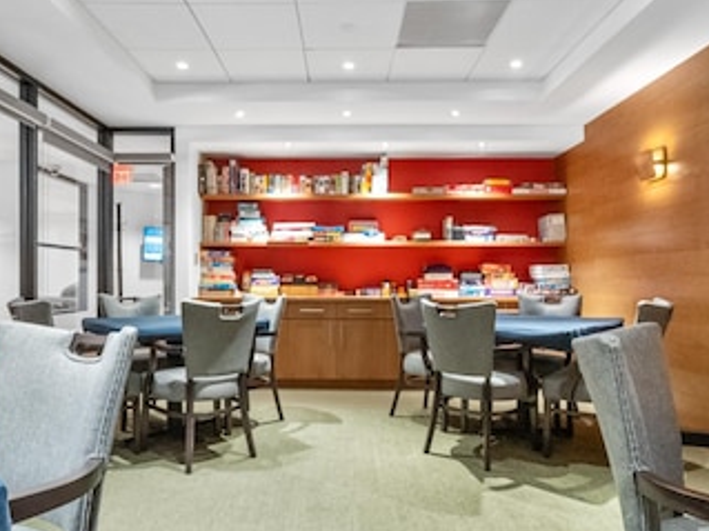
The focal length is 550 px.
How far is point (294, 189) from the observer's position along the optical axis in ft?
20.3

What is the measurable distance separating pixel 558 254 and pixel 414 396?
96.1 inches

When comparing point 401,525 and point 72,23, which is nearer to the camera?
point 401,525

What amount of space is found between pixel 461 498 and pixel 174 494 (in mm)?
1505

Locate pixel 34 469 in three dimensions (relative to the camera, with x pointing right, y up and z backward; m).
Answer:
(-0.77, -0.49, -1.27)

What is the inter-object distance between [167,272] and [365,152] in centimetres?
256

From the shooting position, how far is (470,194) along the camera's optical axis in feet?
20.3

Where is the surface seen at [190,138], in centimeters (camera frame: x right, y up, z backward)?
(-176, 133, -578)

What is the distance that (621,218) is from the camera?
4921 millimetres

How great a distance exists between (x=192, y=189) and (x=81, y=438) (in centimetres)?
492

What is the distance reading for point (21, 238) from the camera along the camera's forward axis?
4214 mm

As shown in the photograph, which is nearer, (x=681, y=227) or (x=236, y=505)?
(x=236, y=505)

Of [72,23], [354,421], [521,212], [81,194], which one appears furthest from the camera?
[521,212]

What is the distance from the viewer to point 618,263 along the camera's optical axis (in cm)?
493

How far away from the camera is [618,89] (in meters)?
4.73

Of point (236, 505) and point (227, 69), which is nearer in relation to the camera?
point (236, 505)

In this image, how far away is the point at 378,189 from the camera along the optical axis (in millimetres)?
6162

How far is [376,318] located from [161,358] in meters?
2.43

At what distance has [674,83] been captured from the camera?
4.20 meters

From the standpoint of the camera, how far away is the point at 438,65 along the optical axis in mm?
4699

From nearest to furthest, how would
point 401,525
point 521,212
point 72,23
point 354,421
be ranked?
point 401,525, point 72,23, point 354,421, point 521,212

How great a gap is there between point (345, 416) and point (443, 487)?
1661 millimetres

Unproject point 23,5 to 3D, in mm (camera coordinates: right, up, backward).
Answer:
(-1965, 1533, -3212)
